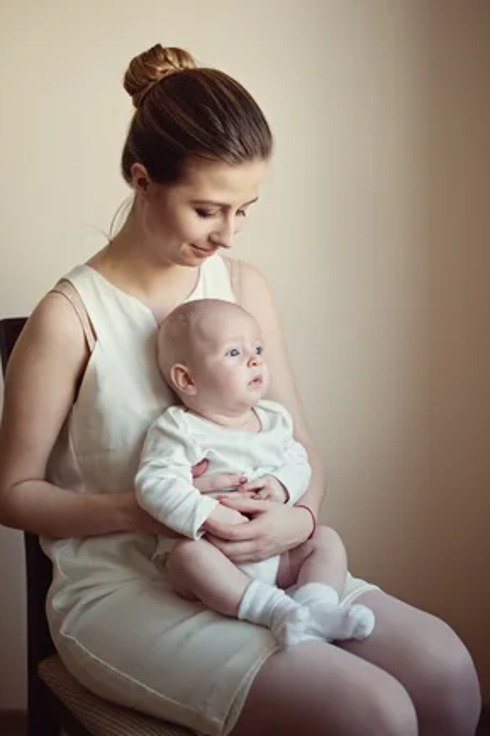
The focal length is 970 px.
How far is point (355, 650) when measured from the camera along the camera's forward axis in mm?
1422

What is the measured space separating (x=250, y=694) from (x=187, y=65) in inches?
38.0

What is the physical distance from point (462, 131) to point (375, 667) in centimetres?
125

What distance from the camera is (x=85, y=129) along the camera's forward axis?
2.08 m

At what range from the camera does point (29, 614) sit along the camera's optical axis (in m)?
1.60

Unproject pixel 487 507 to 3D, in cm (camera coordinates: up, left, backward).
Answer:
(-32, -56, -226)

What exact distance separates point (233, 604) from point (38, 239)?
1097 mm

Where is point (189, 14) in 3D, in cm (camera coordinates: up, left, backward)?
(75, 12, -205)

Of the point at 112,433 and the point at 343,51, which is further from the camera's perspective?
the point at 343,51

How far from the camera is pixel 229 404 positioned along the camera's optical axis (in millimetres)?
1449

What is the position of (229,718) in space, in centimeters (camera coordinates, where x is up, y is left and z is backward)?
(-45, 2, -126)

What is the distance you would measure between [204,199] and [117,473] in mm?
441

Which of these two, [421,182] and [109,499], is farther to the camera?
[421,182]

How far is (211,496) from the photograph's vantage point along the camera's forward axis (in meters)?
1.42

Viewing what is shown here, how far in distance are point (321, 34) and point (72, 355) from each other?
3.27 ft

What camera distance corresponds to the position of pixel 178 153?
1.43 meters

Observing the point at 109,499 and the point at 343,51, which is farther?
the point at 343,51

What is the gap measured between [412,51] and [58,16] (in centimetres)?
76

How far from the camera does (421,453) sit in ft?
7.32

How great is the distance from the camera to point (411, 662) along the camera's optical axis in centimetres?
139

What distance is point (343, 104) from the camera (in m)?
2.09
